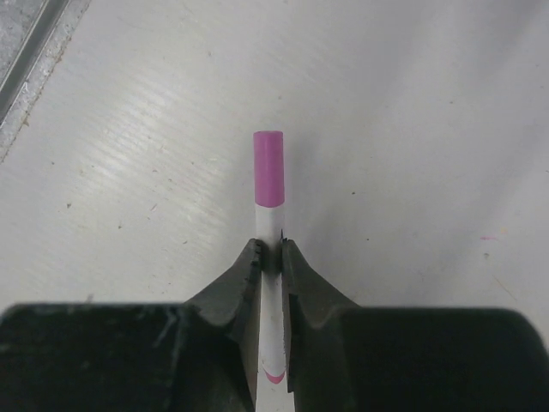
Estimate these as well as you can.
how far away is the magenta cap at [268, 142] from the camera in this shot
13.2 cm
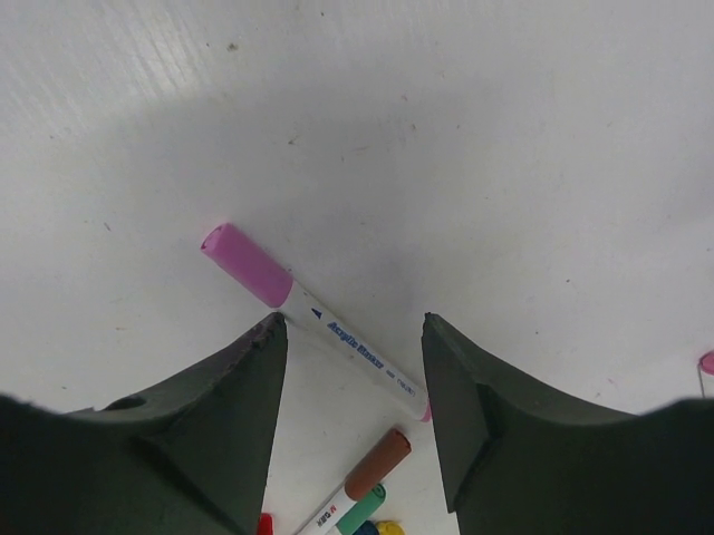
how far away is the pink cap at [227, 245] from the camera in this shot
13.5 cm
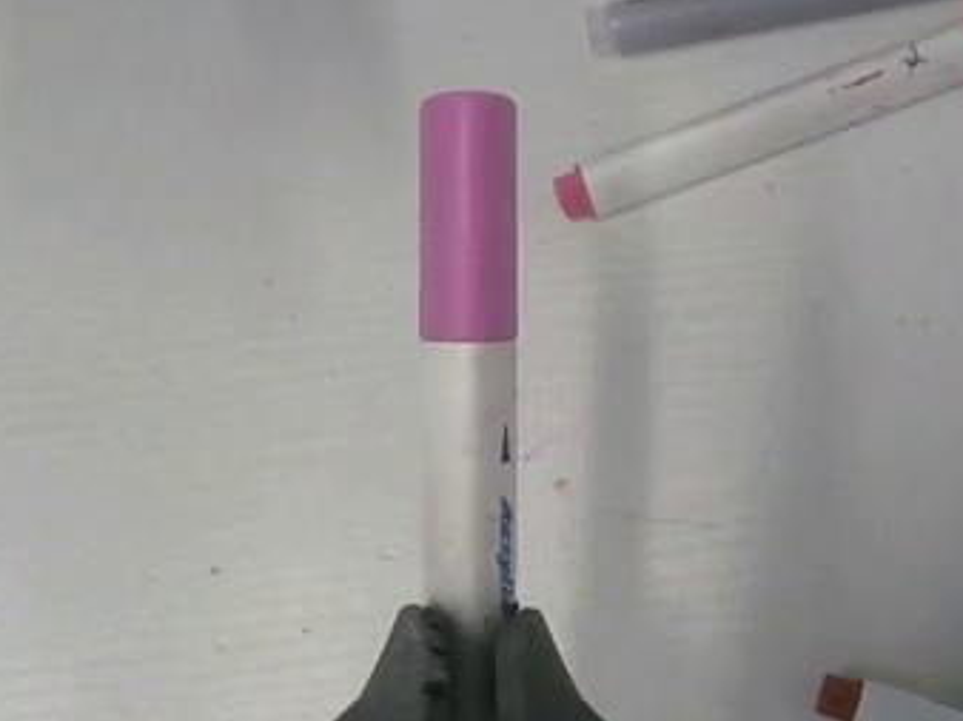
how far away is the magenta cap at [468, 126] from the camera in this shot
13.4 cm
